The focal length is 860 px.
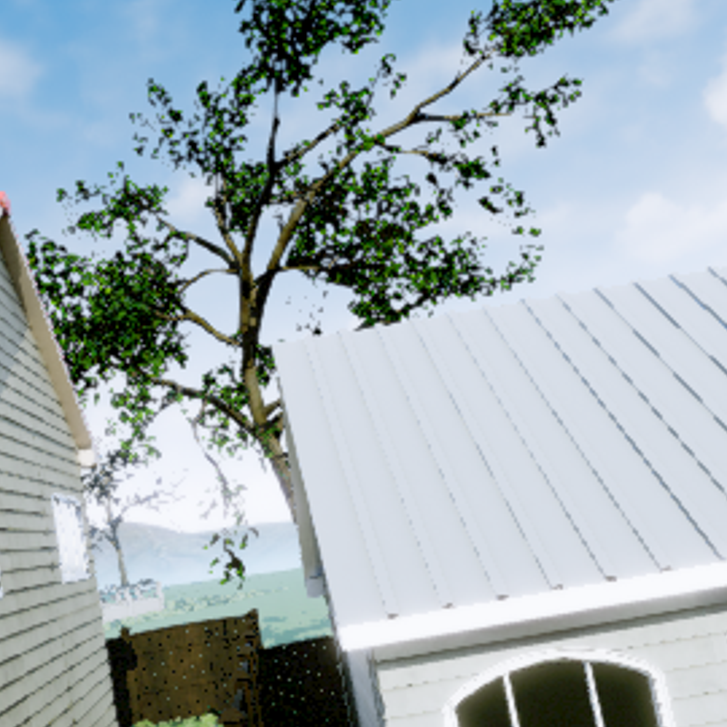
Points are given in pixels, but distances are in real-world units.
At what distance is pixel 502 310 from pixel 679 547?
175 inches

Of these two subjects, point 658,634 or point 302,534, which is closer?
point 658,634

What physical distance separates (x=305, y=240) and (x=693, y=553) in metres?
20.8

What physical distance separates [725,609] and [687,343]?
3.52m

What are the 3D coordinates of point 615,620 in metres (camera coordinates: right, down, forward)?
(2.22, 2.36, 7.97)

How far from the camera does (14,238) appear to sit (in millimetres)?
12131

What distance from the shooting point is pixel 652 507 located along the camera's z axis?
8313 millimetres

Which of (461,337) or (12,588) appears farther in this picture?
(461,337)

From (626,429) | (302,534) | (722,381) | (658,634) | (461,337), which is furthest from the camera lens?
(302,534)

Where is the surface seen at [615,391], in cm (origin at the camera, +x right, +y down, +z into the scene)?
(268, 37, 989)

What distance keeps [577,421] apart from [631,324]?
2.05 metres

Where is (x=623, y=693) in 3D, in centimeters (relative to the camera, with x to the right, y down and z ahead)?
(229, 300, 791)

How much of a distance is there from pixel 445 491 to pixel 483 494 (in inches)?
14.2

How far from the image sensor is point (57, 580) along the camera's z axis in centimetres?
1197

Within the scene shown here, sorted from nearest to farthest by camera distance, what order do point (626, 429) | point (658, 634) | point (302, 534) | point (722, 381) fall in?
1. point (658, 634)
2. point (626, 429)
3. point (722, 381)
4. point (302, 534)

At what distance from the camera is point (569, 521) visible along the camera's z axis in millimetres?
8206

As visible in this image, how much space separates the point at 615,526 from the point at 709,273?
202 inches

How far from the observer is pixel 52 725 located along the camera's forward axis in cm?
1039

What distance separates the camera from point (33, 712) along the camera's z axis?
31.8ft

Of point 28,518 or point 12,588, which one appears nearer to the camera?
point 12,588

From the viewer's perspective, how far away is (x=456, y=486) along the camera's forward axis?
28.3 ft

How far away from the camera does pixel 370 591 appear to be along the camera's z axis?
298 inches

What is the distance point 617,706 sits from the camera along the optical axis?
787 centimetres
